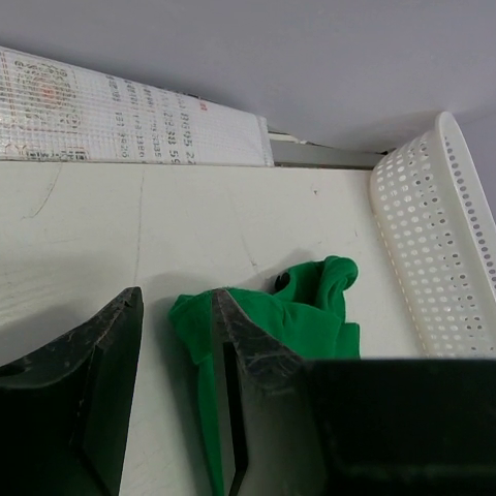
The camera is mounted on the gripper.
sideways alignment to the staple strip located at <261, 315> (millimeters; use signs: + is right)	Not in view.
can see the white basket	Yes.
